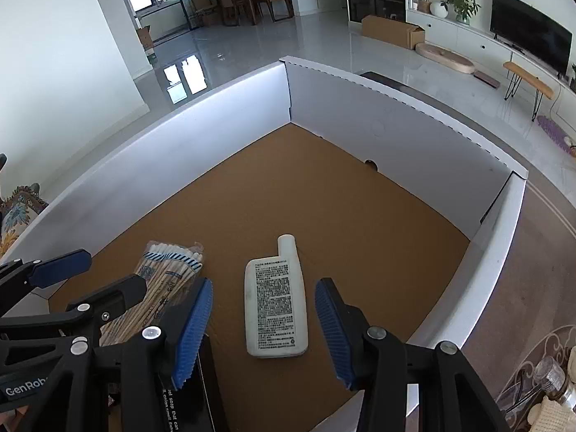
1. A horizontal scan of the image sees the white bottle at (276,303) before the swabs. At which edge, left or right, does the scan finish?
[A] left [B] right
A
2. If the white bottle at (276,303) drifted to the left in the image, would it gain clearance from the swabs?
[A] yes [B] no
B
